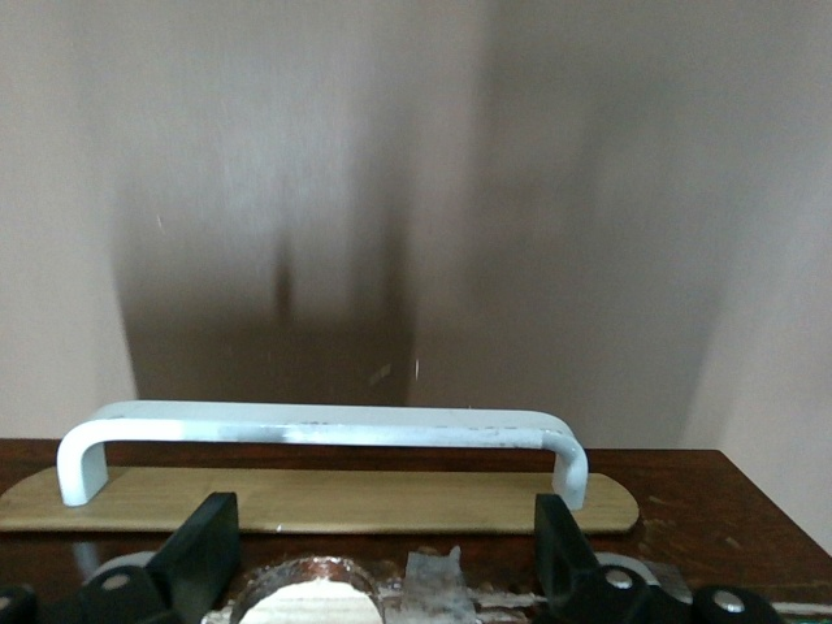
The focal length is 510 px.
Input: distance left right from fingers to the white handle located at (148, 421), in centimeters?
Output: Looks like 7.4 cm left.
